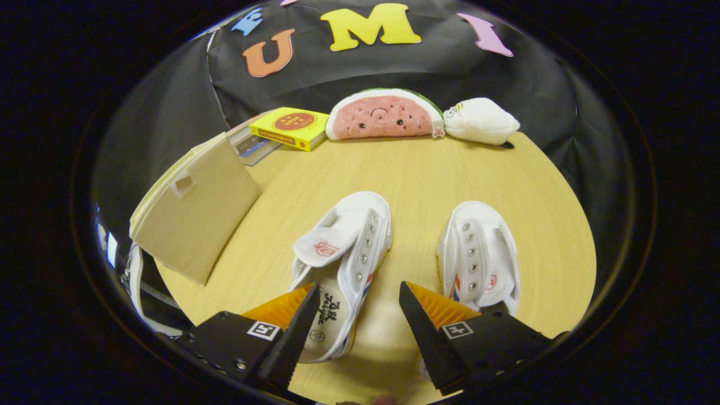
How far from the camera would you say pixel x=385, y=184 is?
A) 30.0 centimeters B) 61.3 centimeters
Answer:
A
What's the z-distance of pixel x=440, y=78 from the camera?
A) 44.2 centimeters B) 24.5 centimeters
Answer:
A
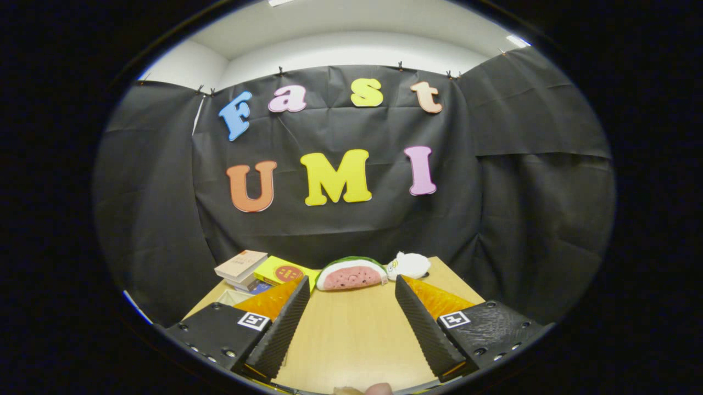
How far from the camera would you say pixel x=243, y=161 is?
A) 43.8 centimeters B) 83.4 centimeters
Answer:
B
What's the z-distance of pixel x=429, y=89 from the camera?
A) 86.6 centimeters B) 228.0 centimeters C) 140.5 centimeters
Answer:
A
